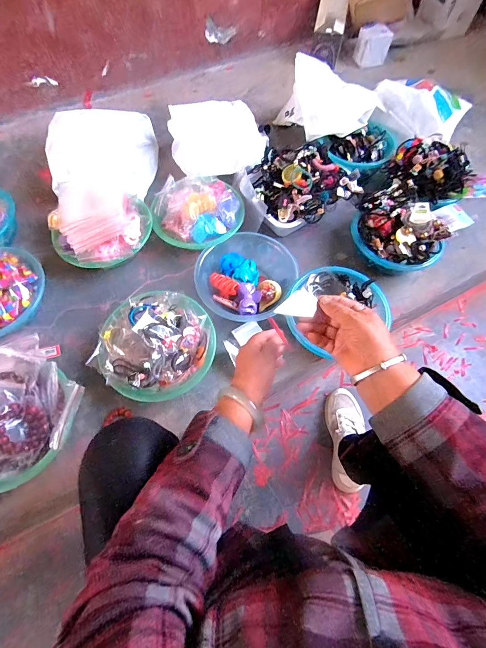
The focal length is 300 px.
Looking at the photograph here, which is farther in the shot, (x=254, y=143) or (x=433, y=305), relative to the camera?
(x=254, y=143)

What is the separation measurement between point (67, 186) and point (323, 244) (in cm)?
68.9

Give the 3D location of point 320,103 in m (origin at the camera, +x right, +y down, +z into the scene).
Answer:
(0.231, -0.657, 0.898)

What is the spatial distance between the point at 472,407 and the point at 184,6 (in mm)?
1452

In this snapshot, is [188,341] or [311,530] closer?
[188,341]

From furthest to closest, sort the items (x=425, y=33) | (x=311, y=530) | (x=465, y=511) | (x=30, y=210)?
(x=425, y=33)
(x=30, y=210)
(x=311, y=530)
(x=465, y=511)

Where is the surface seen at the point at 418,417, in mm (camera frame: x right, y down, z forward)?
(179, 95, 306)

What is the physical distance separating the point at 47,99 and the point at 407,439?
1436 millimetres

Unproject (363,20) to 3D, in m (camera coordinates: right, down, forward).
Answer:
(0.464, -1.169, 1.159)

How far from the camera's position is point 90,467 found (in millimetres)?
381

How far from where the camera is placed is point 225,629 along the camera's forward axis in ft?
0.737

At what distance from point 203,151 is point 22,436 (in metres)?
0.858

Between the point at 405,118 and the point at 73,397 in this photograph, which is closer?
the point at 73,397

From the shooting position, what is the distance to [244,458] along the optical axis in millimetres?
360

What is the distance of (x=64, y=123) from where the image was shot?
2.911ft

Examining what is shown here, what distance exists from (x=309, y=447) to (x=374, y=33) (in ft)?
4.987

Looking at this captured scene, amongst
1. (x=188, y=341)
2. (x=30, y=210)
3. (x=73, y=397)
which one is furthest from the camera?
(x=30, y=210)

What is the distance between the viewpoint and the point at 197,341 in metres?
0.638

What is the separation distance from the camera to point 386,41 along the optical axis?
3.825 ft

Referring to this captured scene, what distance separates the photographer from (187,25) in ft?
3.526

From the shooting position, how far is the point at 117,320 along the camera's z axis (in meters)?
0.634

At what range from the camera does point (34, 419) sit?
1.815 feet

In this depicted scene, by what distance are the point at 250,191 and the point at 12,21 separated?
854 mm
